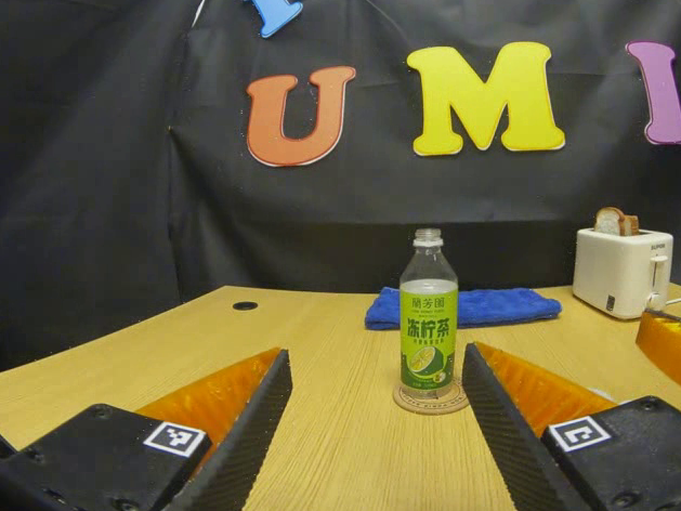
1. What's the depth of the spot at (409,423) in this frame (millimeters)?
299 mm
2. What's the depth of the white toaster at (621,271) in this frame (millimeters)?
420 mm
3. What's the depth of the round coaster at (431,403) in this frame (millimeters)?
321 mm
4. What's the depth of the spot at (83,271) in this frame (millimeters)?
700 mm
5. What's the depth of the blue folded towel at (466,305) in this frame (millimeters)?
567 mm
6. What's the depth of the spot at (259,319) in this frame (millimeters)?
635 mm
